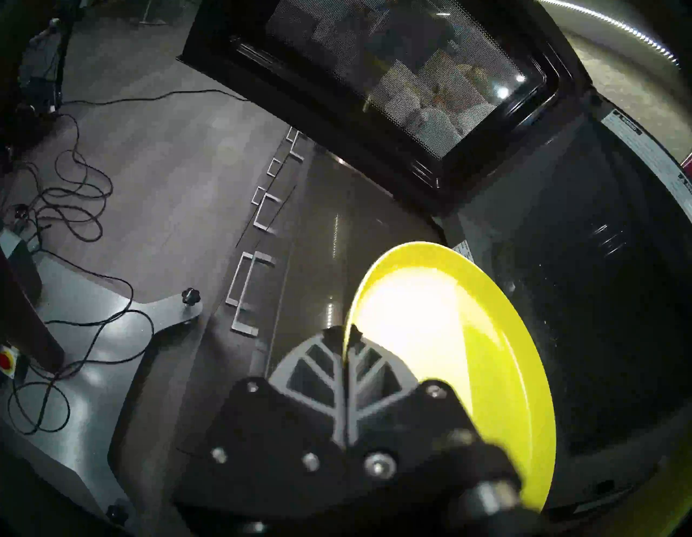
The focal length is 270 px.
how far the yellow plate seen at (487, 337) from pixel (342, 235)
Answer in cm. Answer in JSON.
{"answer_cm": 16.9}
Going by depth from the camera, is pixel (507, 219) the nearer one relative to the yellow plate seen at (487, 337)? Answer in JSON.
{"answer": false}
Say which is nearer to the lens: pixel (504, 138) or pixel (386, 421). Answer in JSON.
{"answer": "pixel (386, 421)"}
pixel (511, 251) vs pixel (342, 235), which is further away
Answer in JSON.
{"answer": "pixel (511, 251)"}
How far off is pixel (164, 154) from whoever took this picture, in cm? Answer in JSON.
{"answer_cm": 122.4}
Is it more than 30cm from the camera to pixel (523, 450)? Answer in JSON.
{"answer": false}
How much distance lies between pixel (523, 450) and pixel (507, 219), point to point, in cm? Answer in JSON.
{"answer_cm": 36.7}
